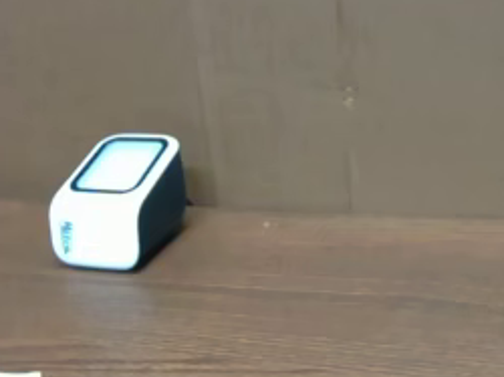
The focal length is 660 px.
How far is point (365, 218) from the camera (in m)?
0.644
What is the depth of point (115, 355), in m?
0.456
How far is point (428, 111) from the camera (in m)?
0.595
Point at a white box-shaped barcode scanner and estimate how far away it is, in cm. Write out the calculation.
Pixel: (117, 206)
Edges: (51, 201), (186, 201)
Apparent size = 186 - 51 = 135 px
Actual size ≈ 12.0 cm
Distance = focal length · actual size / apparent size = 660 · 12.0 / 135 = 58.7 cm
